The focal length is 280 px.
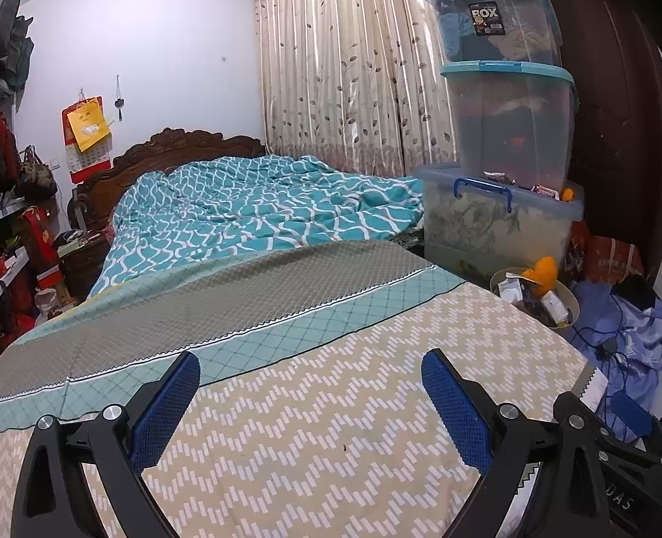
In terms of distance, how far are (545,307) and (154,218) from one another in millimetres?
1577

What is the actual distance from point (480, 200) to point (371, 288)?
1.139 feet

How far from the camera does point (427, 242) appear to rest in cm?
75.7

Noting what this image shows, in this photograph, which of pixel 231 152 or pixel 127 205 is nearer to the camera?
pixel 127 205

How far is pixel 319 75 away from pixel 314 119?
0.335 metres

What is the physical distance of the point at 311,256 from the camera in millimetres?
617

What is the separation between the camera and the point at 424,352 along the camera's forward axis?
0.325 meters

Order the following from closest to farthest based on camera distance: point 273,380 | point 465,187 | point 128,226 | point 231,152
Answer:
point 273,380 → point 465,187 → point 128,226 → point 231,152

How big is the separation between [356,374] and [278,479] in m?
0.150

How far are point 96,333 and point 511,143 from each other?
0.969m

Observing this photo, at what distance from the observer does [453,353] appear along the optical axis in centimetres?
31.6

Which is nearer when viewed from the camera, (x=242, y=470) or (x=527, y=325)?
(x=242, y=470)

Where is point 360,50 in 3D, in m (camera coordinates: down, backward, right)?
(-1.301, -1.274, 0.202)

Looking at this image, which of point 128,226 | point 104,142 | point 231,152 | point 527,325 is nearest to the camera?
point 527,325

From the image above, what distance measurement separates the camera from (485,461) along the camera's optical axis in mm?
54

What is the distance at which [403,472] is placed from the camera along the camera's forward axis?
0.187 meters

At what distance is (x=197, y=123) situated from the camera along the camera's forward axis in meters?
1.923

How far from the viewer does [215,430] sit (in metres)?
0.228

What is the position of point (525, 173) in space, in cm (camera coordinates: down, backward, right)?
(-22.4, -50.4, 45.6)

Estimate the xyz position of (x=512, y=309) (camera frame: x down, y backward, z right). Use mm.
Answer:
(60, -370, 290)

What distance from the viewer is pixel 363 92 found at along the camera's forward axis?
1.398 meters

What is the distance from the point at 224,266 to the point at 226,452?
1.450 ft

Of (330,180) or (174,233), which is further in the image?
(330,180)
